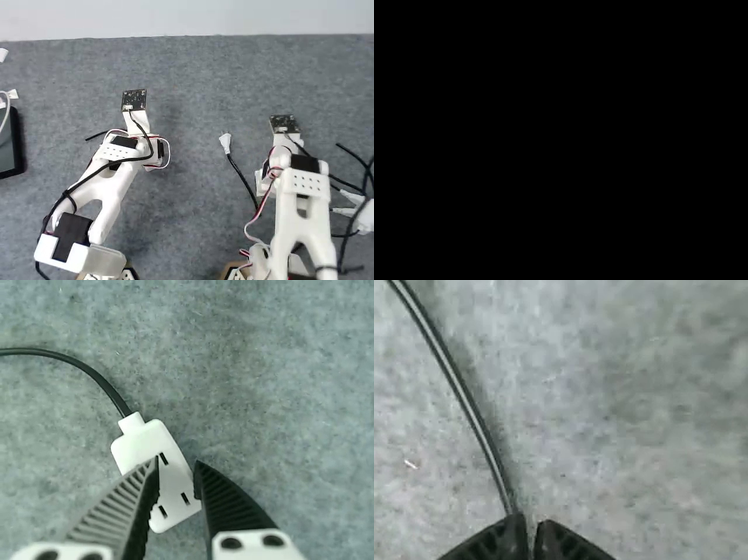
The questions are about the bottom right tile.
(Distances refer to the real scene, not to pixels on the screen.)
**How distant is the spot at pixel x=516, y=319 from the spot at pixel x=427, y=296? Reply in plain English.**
Measured in 3D, the distance from the spot at pixel x=427, y=296 to the spot at pixel x=516, y=319 is 2.5 cm.

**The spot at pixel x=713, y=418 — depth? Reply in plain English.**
The estimated depth of the spot at pixel x=713, y=418 from the camera is 15.6 cm.

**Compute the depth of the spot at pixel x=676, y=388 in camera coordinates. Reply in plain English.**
From the viewpoint of this photo, the spot at pixel x=676, y=388 is 15.4 cm away.

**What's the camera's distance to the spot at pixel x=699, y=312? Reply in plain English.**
The range from the camera to the spot at pixel x=699, y=312 is 14.7 cm.

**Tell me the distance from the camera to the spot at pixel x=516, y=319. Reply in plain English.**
The camera is separated from the spot at pixel x=516, y=319 by 14.8 cm.

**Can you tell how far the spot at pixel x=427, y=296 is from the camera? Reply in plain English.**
In camera coordinates, the spot at pixel x=427, y=296 has a depth of 14.7 cm.

